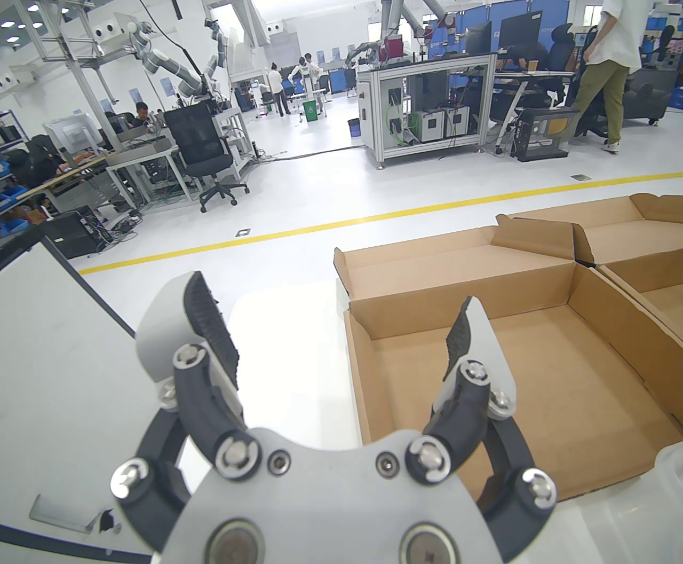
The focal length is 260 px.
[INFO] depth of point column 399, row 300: 345 millimetres
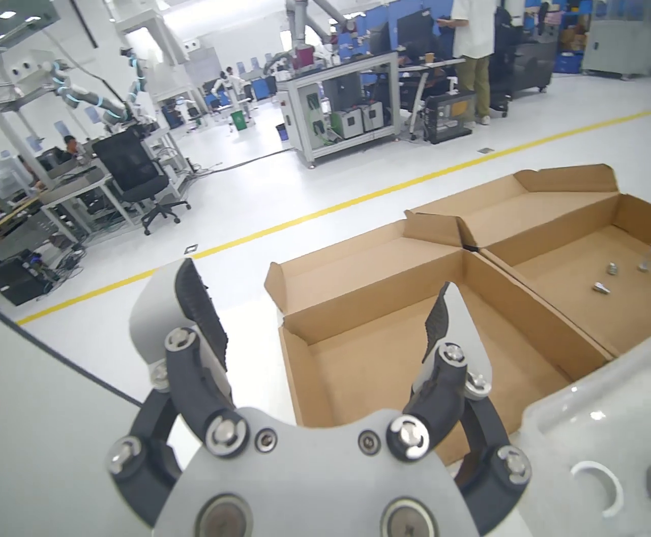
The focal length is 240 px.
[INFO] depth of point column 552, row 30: 1976 millimetres
